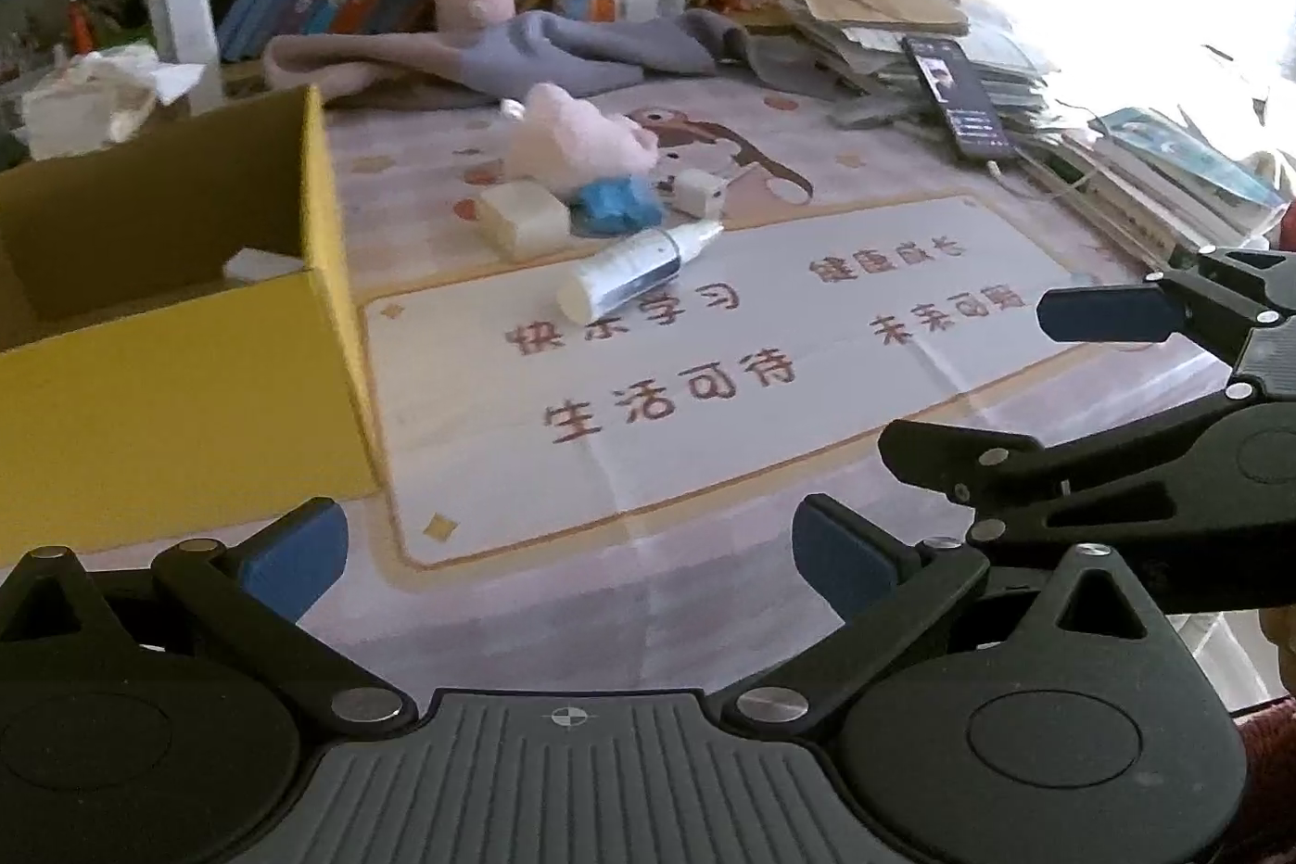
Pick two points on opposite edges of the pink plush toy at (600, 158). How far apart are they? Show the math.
Physical span ~ 9.5 cm
Opposite edges: (517, 127), (646, 175)
Span in the image = sqrt((646 - 517)**2 + (175 - 127)**2) = 138 px
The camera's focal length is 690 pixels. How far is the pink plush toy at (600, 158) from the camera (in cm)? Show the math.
Depth = focal length * physical span / span in the image = 690 * 9.5 / 138 = 47.5 cm
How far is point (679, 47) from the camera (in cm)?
69.4
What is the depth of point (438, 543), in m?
0.28
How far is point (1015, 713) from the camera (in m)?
0.05
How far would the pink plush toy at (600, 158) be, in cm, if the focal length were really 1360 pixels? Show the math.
Depth = focal length * physical span / span in the image = 1360 * 9.5 / 138 = 93.6 cm
